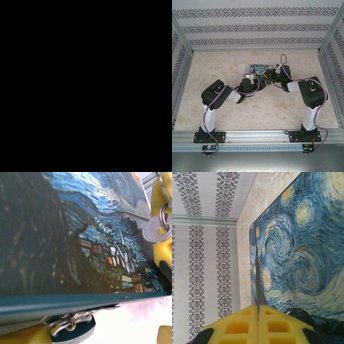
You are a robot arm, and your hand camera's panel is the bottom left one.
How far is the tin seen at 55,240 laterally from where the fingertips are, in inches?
left by 0.5 inches
